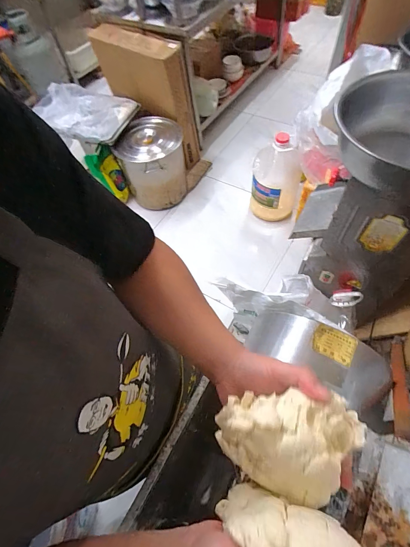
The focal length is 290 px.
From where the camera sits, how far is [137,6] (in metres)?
1.37

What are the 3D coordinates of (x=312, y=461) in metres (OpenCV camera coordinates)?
(0.092, 0.161, 0.244)

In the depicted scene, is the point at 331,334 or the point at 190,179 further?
the point at 190,179

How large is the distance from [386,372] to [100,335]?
876 millimetres

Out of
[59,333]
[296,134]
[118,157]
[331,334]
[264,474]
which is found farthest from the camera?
[118,157]

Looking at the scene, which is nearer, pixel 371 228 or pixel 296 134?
pixel 371 228

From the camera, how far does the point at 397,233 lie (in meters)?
0.81

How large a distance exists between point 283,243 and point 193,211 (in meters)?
0.61

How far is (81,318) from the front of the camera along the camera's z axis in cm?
25.0

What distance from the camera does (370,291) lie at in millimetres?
1098

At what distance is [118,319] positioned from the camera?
0.30 m

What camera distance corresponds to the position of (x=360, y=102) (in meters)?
0.76

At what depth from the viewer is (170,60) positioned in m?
1.51

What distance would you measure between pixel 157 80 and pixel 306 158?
869 millimetres

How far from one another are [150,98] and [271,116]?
1.02 m

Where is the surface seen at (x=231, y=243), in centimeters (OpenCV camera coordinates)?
(17.5, -20.1, 189.5)

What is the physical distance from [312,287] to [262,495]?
938 mm

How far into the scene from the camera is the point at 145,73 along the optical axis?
1484 millimetres

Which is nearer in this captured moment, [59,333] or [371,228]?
[59,333]

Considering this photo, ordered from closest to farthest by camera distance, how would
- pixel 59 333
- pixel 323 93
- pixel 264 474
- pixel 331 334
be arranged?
1. pixel 59 333
2. pixel 264 474
3. pixel 331 334
4. pixel 323 93

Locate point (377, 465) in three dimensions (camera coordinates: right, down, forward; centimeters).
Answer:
(30.6, 34.0, 50.6)

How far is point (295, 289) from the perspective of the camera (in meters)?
1.29

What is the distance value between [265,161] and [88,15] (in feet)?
4.00
